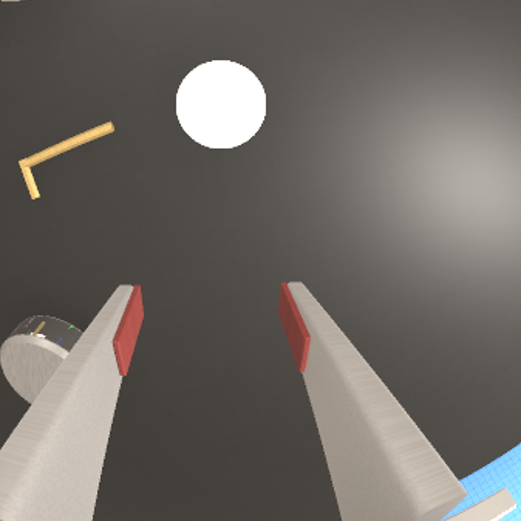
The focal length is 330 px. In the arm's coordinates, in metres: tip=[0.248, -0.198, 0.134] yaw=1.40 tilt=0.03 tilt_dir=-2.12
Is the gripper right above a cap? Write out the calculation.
Cap: at (220, 104)
Going straight down, the gripper lands at: (213, 233)
Error right in the image: about 0.004 m
Error up in the image: about 0.077 m
Image right, in the arm's axes = (cos(yaw), sin(yaw)) = (cos(1.40), sin(1.40)) = (0.170, 0.985)
Image up, in the arm's axes = (-sin(yaw), cos(yaw)) = (-0.985, 0.170)
Move = error right * image right + error up * image up = 0.004 * (0.170, 0.985) + 0.077 * (-0.985, 0.170) = (-0.075, 0.017) m
Goal = tip + move = (0.248, -0.198) + (-0.075, 0.017) = (0.173, -0.181) m
Length of the move = sqrt((-0.075)^2 + 0.017^2) = 0.077 m
Lined up (within 0.02 m)? 0.077 >= 0.02, so no
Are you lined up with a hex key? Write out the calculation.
Hex key: at (57, 150)
Going straight down, the gripper lands at: (213, 233)
Error right in the image: about -0.097 m
Error up in the image: about 0.055 m
Image right, in the arm's axes = (cos(yaw), sin(yaw)) = (cos(1.40), sin(1.40)) = (0.170, 0.985)
Image up, in the arm's axes = (-sin(yaw), cos(yaw)) = (-0.985, 0.170)
Move = error right * image right + error up * image up = -0.097 * (0.170, 0.985) + 0.055 * (-0.985, 0.170) = (-0.071, -0.086) m
Goal = tip + move = (0.248, -0.198) + (-0.071, -0.086) = (0.177, -0.284) m
Length of the move = sqrt((-0.071)^2 + (-0.086)^2) = 0.112 m
Lined up (within 0.02 m)? 0.112 >= 0.02, so no
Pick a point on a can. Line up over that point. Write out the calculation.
Can: at (36, 353)
Going straight down, the gripper lands at: (213, 233)
Error right in the image: about -0.126 m
Error up in the image: about -0.079 m
Image right, in the arm's axes = (cos(yaw), sin(yaw)) = (cos(1.40), sin(1.40)) = (0.170, 0.985)
Image up, in the arm's axes = (-sin(yaw), cos(yaw)) = (-0.985, 0.170)
Move = error right * image right + error up * image up = -0.126 * (0.170, 0.985) + (-0.079) * (-0.985, 0.170) = (0.056, -0.138) m
Goal = tip + move = (0.248, -0.198) + (0.056, -0.138) = (0.304, -0.336) m
Length of the move = sqrt(0.056^2 + (-0.138)^2) = 0.149 m
Lined up already (within 0.02 m)? 0.149 >= 0.02, so no
